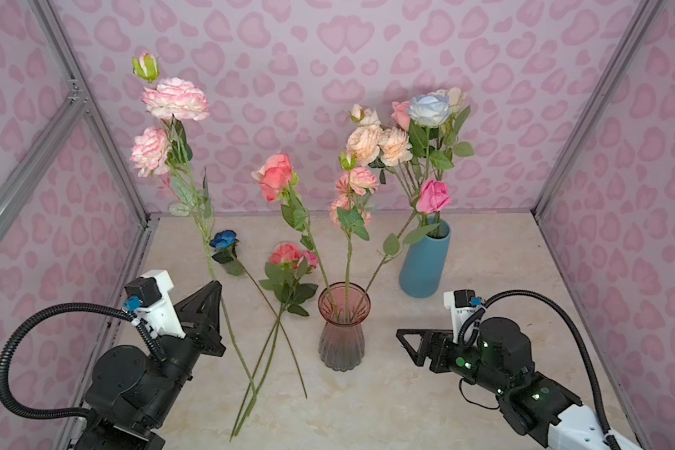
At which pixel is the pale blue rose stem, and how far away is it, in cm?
(429, 110), 73.1 cm
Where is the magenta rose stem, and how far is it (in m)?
(432, 196), 0.649 m
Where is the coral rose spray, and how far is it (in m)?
(351, 213), 0.699 m
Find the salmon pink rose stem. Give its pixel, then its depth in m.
(276, 176), 0.700 m
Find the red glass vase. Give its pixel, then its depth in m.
(344, 306), 0.828 m
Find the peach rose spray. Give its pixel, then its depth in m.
(370, 141), 0.733 m
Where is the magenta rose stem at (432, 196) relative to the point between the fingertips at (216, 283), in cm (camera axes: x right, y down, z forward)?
33.2, -13.4, 1.8
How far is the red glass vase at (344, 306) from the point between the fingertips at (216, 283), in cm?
29.2
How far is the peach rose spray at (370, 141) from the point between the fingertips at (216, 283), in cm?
35.9
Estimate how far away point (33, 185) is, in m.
0.768
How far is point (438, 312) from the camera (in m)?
1.020
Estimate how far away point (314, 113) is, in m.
1.024
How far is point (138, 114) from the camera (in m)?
1.024
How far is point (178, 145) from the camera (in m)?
0.537
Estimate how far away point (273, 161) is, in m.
0.699
